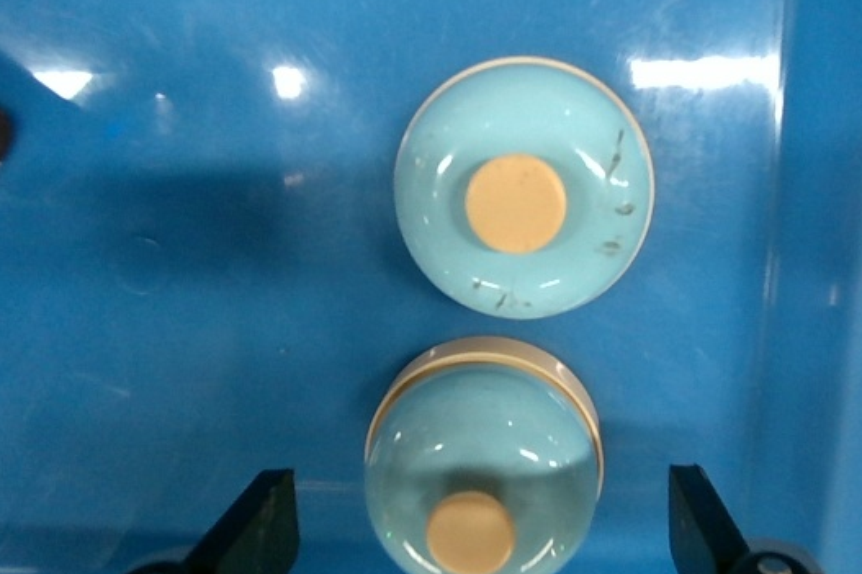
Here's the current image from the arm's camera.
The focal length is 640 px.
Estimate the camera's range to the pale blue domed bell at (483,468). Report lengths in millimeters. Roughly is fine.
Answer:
142
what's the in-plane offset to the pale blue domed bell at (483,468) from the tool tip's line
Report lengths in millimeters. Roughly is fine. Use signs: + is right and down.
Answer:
(+1, -12)
